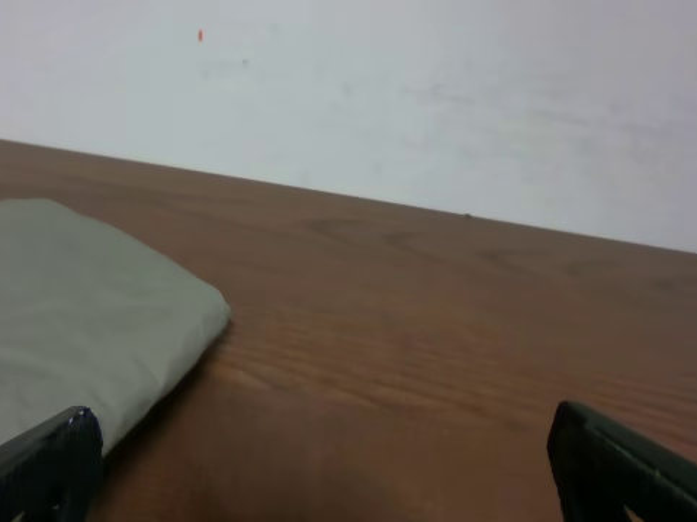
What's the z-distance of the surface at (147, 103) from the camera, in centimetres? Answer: 57.1 cm.
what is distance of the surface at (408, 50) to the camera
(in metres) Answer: 0.533 m.
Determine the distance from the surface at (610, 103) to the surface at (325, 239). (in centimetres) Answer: 36.2 cm.
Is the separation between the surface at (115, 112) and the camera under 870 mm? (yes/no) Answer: Yes.
